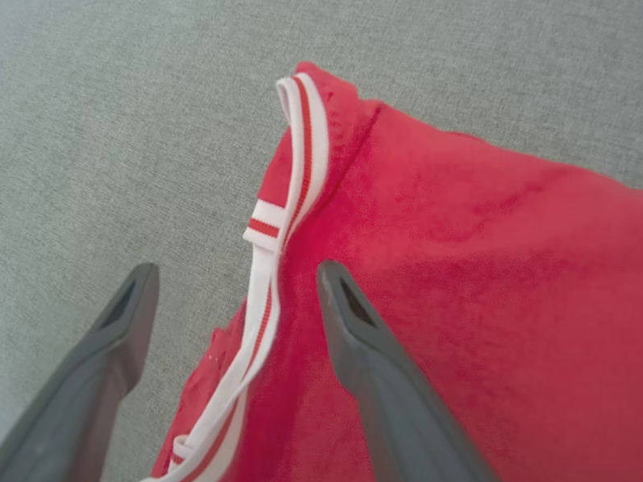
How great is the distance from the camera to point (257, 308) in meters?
0.138

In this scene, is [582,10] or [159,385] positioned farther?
[582,10]

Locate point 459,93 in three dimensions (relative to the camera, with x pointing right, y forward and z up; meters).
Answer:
(0.056, 0.180, 0.061)

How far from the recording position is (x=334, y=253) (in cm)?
14.8

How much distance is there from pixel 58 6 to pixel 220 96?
189 mm

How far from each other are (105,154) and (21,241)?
7.3 cm

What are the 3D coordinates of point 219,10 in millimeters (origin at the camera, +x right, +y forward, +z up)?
(-59, 230, 133)

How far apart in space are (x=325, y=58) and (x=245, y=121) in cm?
4.9

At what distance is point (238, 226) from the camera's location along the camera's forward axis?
6.99 inches

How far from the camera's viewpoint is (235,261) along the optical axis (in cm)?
17.3

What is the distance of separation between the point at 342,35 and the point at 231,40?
0.199ft

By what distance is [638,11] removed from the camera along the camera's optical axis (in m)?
0.183

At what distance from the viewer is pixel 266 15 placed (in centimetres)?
22.1

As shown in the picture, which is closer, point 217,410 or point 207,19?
point 217,410

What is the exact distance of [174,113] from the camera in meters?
0.208

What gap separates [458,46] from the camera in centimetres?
19.0

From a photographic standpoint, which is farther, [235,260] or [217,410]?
[235,260]
